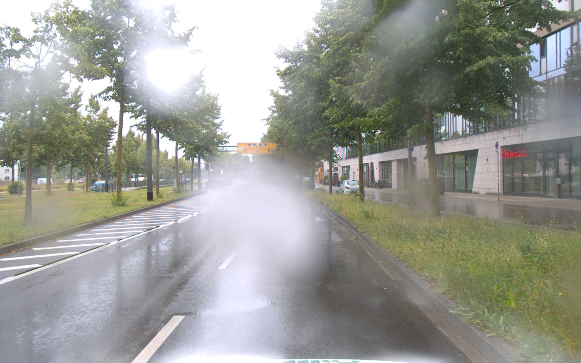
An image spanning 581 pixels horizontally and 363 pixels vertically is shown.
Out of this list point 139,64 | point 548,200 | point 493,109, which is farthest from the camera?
point 548,200

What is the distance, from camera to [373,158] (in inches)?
2900

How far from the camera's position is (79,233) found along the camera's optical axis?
13823 millimetres

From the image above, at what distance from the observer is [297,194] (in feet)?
143

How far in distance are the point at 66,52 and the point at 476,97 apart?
449 inches

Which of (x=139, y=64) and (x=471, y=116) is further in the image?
(x=139, y=64)

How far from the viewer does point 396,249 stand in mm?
9563

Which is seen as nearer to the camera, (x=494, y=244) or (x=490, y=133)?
(x=494, y=244)

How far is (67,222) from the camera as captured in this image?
49.2ft

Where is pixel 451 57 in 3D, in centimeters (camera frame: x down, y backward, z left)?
(-302, -1275, -407)

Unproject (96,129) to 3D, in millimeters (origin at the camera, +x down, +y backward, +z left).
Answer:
(-4875, -51510, 20978)

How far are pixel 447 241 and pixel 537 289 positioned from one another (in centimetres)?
387

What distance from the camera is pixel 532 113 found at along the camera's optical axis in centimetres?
3295

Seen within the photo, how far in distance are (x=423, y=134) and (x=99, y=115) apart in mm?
46546

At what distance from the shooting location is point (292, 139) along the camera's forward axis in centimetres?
5230

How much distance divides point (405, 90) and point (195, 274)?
36.7ft

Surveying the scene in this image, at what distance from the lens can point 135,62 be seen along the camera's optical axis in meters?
22.0

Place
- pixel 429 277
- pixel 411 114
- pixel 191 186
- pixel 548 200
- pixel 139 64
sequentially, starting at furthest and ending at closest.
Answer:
pixel 191 186 → pixel 548 200 → pixel 139 64 → pixel 411 114 → pixel 429 277

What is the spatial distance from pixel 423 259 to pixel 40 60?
12.0 m

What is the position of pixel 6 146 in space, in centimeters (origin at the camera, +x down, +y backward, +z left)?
(-389, -6210, 3666)

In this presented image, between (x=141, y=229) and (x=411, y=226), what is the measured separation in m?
8.33

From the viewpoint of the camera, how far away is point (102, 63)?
24.2 meters

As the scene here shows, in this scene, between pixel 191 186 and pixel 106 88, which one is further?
pixel 191 186
